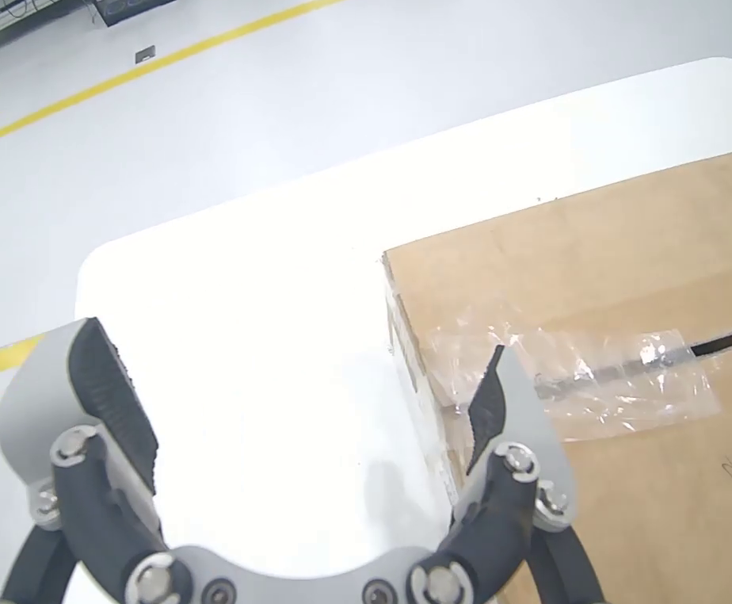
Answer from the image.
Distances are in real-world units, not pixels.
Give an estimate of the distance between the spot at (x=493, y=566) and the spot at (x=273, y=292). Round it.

Somewhere around 42 centimetres.

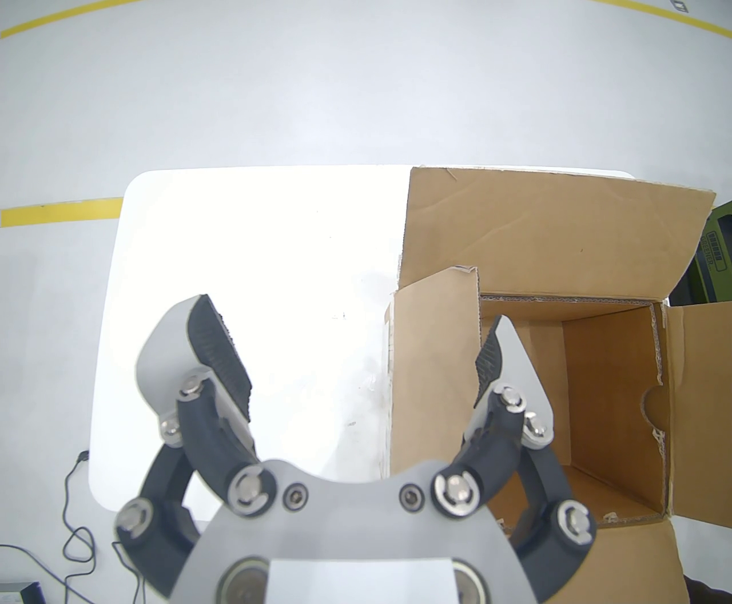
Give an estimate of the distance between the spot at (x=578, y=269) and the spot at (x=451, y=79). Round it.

Somewhere around 146 centimetres.

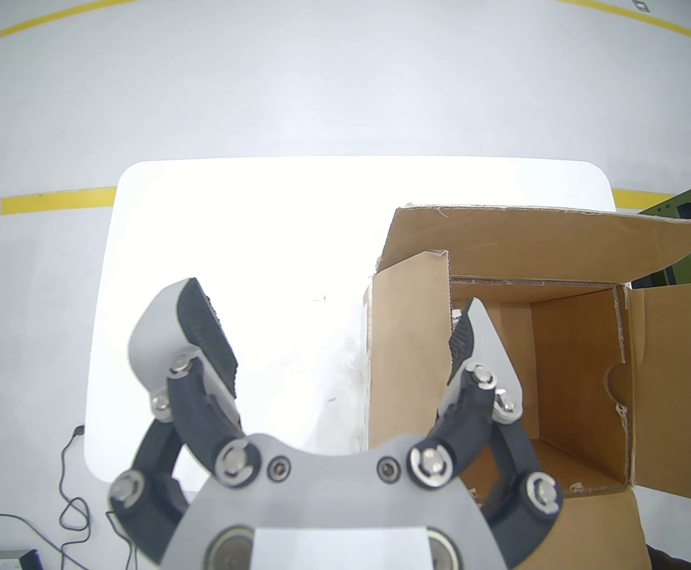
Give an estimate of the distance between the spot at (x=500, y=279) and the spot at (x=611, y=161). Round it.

Somewhere around 163 centimetres.

